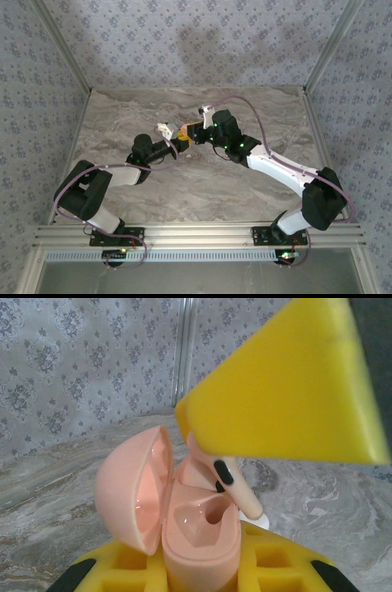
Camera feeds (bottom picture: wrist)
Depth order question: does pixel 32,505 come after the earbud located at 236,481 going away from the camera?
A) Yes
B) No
A
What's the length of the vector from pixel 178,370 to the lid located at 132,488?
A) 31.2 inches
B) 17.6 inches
A
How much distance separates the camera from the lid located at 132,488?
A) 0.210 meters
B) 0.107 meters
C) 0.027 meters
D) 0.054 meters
D
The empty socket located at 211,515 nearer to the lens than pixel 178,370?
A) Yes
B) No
A
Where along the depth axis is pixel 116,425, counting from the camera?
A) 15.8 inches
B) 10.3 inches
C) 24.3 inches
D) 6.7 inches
C
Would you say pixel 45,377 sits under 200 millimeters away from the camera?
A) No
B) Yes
A
